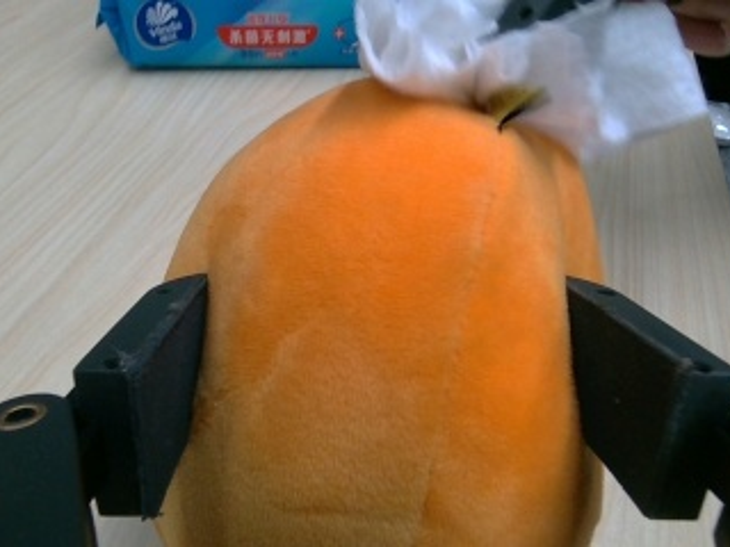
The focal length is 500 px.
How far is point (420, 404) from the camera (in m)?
0.069
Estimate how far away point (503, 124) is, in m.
0.099
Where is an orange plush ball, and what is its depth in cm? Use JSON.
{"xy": [388, 235], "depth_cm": 7.4}
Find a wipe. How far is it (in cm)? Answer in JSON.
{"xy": [605, 60], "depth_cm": 11.7}
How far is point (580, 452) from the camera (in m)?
0.080
